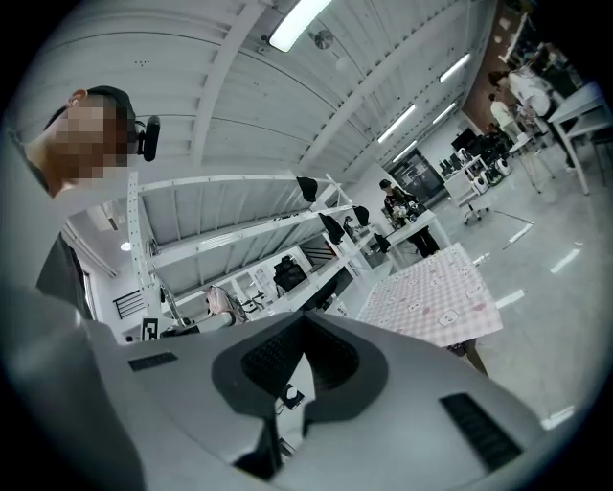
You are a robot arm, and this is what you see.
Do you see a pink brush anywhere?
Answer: no
Which is closer to the camera if you compare the surface at 286,145 and the cloth? Reply in plain English.
Answer: Between the surface at 286,145 and the cloth, the one that comes first in depth is the cloth.
Where along the depth axis is the surface at 178,281, counting from the camera? Reply in plain English.
Answer: Looking through the camera, the surface at 178,281 is about 2.3 ft away.
